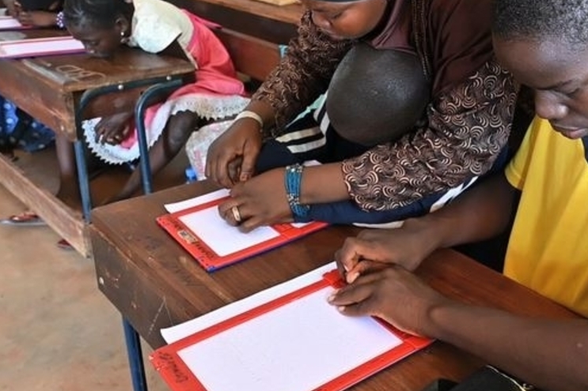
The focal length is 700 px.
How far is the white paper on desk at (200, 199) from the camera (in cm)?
121.3
